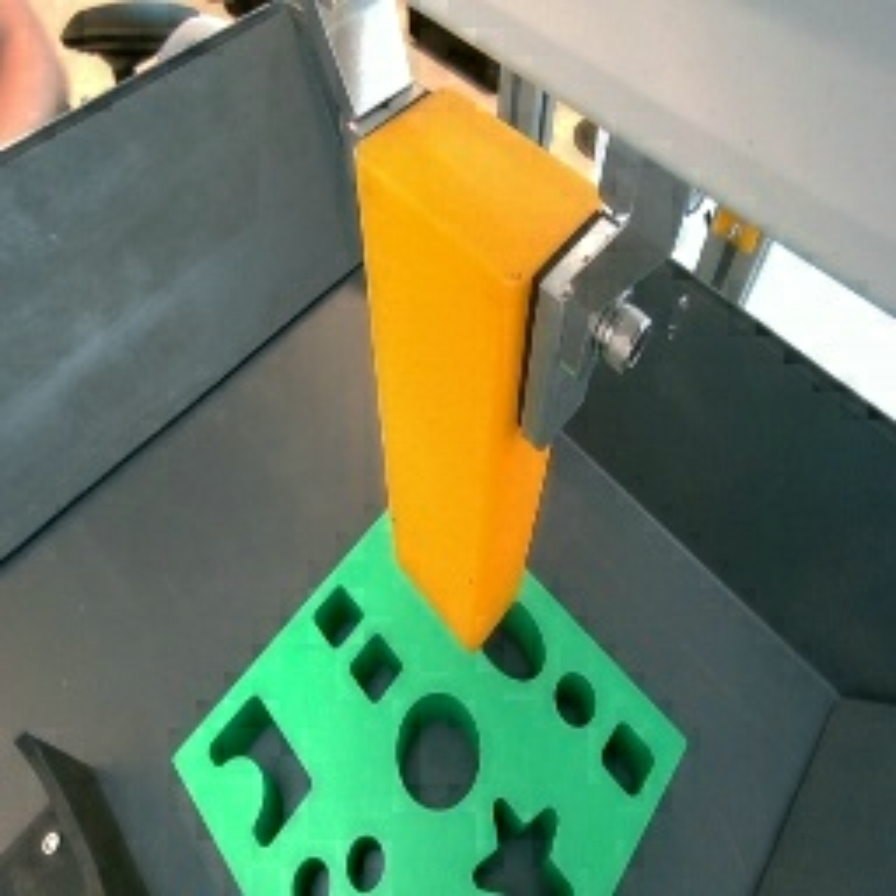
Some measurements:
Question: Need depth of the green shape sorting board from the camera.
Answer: That's 33.8 centimetres.

